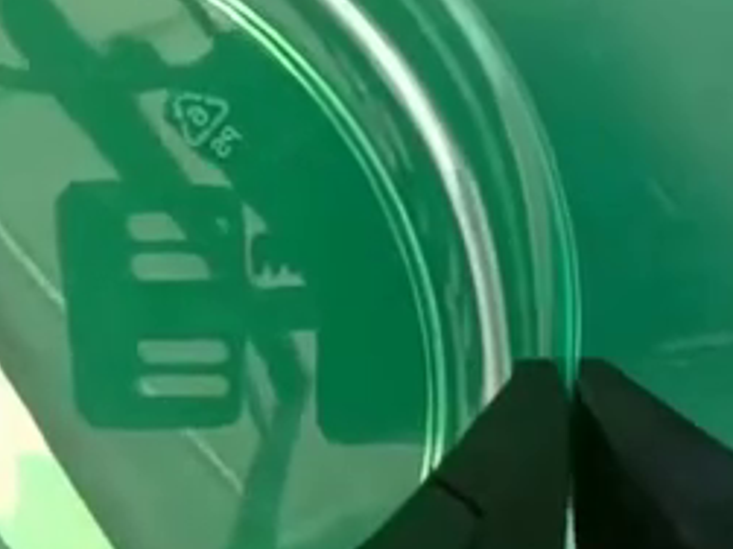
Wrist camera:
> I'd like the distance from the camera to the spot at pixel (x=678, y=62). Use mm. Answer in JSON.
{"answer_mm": 104}
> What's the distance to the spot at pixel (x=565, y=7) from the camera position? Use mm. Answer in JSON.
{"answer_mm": 105}
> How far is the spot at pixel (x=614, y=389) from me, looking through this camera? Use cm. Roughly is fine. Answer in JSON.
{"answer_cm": 9}
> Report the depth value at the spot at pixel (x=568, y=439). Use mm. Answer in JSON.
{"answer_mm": 85}
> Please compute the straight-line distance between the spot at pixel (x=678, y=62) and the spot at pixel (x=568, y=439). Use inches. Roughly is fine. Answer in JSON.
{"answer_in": 2}
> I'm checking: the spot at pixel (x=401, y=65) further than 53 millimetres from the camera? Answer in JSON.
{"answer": true}
